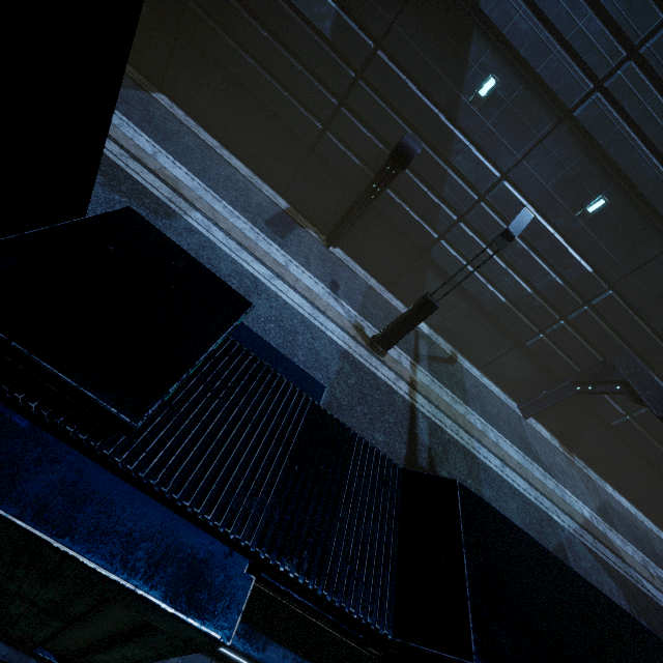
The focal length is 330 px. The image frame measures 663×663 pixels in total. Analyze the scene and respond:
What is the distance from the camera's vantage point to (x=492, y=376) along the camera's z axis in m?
15.9

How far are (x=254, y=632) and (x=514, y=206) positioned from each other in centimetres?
1358

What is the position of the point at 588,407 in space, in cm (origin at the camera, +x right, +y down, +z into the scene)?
(1207, 357, 1554)

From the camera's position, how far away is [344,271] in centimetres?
1316

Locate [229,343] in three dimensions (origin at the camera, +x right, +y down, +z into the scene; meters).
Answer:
(-0.73, 0.09, 2.37)

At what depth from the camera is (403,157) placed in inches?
346

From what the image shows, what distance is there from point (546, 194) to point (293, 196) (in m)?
9.41

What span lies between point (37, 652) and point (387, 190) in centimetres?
1360

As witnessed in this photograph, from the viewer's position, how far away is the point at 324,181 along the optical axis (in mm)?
13188

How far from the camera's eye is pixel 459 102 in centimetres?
1095

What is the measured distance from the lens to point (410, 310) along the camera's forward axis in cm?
975

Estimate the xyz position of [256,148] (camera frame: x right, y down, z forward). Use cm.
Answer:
(-298, -725, 1315)

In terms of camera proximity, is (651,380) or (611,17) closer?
(611,17)

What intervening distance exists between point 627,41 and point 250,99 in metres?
11.7

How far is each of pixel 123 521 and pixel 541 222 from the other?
47.0 feet

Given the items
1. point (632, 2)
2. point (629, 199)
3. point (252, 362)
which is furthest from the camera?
point (629, 199)

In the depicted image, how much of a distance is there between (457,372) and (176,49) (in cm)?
1637

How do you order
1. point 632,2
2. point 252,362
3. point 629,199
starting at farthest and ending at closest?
point 629,199 → point 632,2 → point 252,362

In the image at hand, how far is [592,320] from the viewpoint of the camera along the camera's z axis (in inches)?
524

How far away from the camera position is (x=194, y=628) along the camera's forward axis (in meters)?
1.44

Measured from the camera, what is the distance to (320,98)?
1162 cm

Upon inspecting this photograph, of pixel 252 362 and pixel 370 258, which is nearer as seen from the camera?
pixel 252 362
